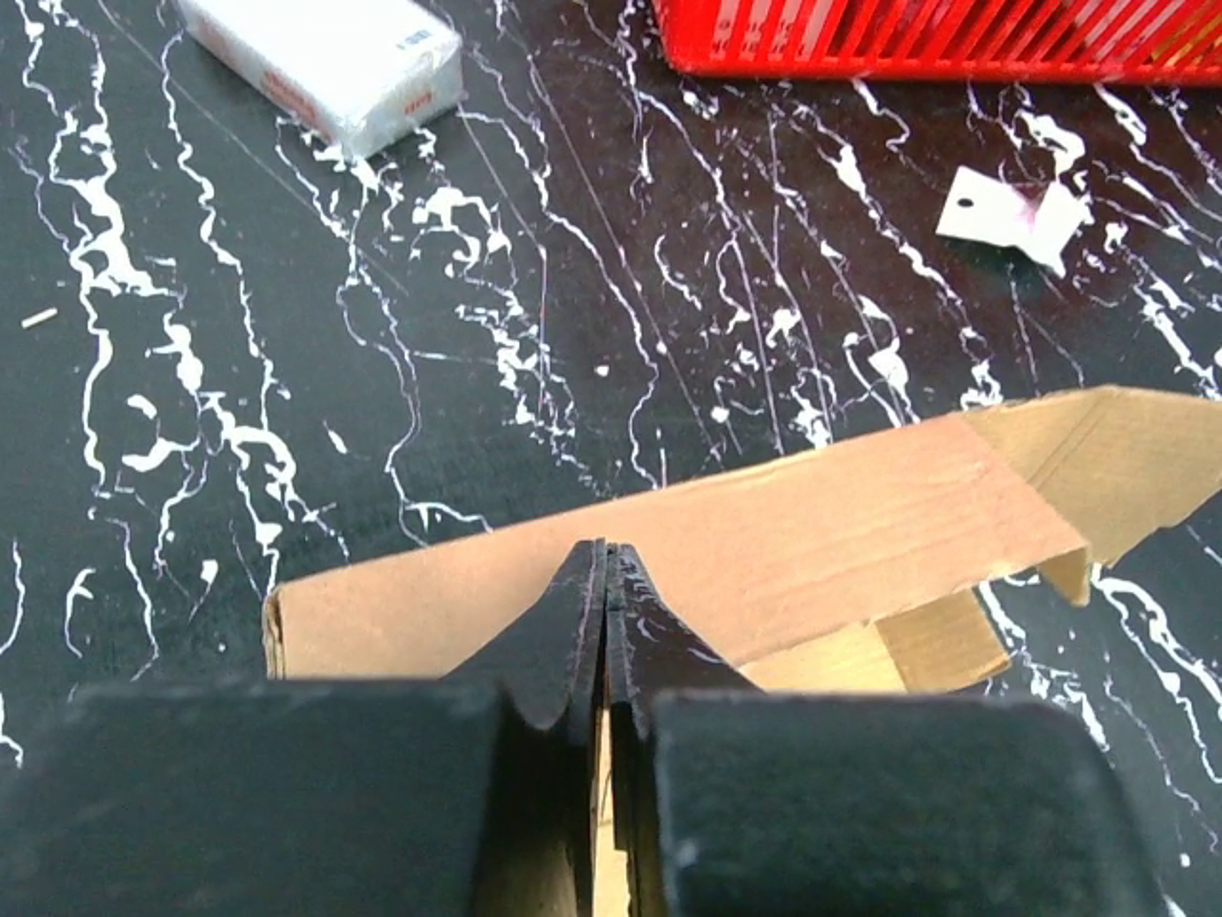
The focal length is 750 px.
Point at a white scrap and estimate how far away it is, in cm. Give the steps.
Position in the image: (986, 211)
Edge pixels: (949, 192), (1072, 234)
Size in pixels = √((1072 − 949)² + (234 − 192)²) = 130 px
Physical size ≈ 5.9 cm
Depth = focal length × physical size ÷ size in pixels = 750 × 5.9 ÷ 130 = 34.0 cm
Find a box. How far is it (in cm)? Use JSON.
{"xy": [363, 71], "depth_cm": 30.1}
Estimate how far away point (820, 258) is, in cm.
33.0
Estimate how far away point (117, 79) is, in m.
0.318
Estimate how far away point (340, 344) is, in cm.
28.1
